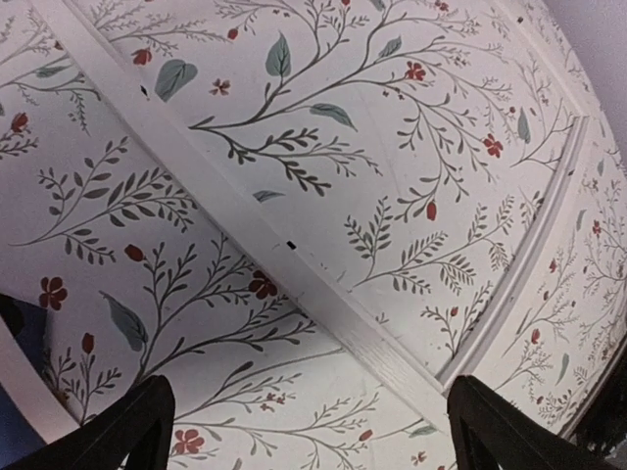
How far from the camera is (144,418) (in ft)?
0.245

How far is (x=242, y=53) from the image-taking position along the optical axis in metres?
0.164

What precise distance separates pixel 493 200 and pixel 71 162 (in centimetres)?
24.8

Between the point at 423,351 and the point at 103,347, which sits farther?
the point at 423,351

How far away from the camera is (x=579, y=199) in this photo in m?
0.236

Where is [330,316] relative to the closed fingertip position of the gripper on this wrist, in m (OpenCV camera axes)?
(0.009, -0.010, 0.065)

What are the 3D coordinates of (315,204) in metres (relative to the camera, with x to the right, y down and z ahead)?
(0.003, -0.013, 0.164)

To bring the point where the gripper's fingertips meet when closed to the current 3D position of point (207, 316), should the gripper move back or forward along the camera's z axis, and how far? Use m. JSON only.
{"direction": "forward", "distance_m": 0.050}

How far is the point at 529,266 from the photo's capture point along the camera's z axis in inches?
7.98

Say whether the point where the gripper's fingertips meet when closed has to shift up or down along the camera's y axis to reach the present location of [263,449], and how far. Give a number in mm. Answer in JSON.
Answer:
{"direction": "down", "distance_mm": 57}

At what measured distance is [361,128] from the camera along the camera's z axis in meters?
0.177

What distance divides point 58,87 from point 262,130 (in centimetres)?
11.8

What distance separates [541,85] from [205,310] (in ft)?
1.080

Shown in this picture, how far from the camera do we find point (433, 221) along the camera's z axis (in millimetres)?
182

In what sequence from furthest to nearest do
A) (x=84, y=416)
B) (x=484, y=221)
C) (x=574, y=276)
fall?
(x=574, y=276) → (x=484, y=221) → (x=84, y=416)

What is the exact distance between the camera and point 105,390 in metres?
0.124

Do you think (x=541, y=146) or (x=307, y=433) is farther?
(x=541, y=146)

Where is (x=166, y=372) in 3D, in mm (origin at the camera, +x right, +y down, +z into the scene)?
(-66, 65, 134)

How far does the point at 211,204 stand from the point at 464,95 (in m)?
0.184

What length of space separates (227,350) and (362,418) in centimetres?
8.0

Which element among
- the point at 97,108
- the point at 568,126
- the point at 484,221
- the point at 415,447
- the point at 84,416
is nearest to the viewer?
the point at 84,416

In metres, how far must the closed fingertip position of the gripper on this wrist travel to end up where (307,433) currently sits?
0.074

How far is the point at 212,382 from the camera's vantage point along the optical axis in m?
0.139

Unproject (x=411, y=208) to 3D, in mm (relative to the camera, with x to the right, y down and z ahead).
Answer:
(56, -12, 179)

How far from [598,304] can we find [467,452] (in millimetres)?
274

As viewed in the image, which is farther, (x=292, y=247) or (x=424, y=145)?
(x=424, y=145)

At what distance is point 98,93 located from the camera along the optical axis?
0.140m
